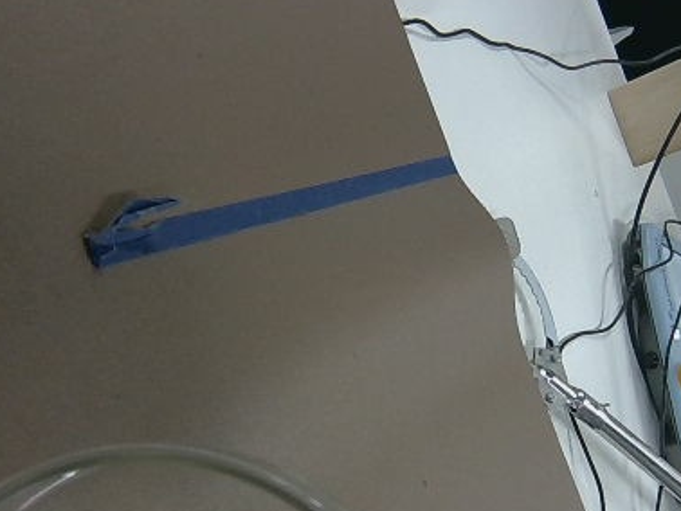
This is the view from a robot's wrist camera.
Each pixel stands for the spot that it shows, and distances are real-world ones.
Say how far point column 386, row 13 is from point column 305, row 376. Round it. 20 centimeters
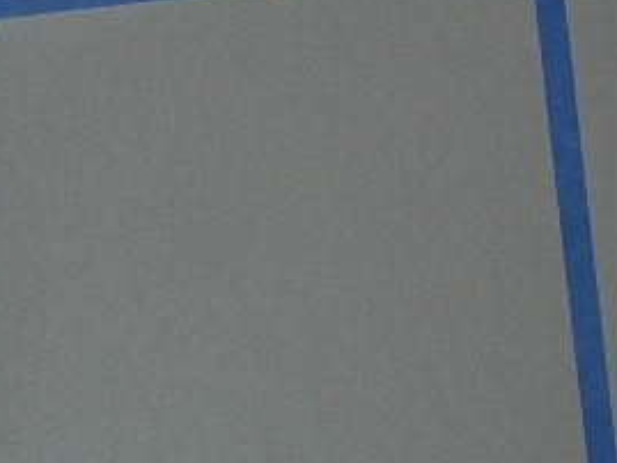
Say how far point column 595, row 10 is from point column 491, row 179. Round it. 7 centimeters
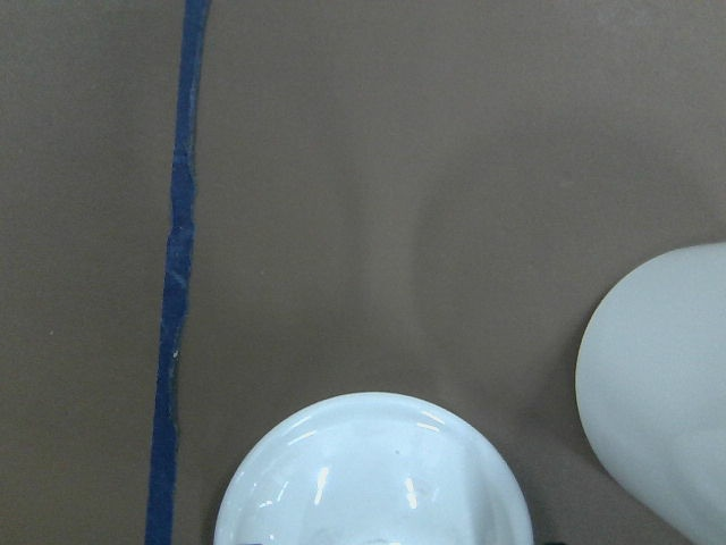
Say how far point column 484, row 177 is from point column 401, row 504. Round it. 12 centimeters
